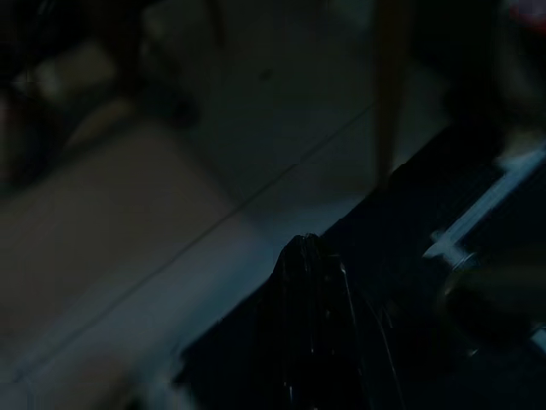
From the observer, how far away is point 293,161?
3.243 feet

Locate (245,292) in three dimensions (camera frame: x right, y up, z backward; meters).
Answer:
(-0.073, -0.214, -0.842)

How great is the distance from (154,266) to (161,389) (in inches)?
11.03

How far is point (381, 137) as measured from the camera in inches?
28.22

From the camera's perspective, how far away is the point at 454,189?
925 mm

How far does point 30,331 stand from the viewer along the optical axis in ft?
2.763

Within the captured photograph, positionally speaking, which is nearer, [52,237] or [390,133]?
[390,133]

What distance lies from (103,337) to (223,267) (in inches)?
12.85

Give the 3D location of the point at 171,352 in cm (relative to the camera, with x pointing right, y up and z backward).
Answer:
(-24.1, -34.3, -80.3)

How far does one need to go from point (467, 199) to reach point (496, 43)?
410 mm

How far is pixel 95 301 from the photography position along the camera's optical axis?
859 millimetres

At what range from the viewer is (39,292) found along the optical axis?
871mm

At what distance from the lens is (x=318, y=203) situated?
92.6cm

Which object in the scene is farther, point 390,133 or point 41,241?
point 41,241

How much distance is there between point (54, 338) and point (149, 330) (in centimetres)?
23.6

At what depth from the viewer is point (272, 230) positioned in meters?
0.901

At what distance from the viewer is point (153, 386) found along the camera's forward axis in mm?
776

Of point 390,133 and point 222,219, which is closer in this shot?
point 390,133

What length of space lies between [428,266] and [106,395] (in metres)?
0.803

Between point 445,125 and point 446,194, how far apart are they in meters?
0.230

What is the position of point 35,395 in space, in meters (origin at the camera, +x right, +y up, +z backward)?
(-0.549, -0.438, -0.794)
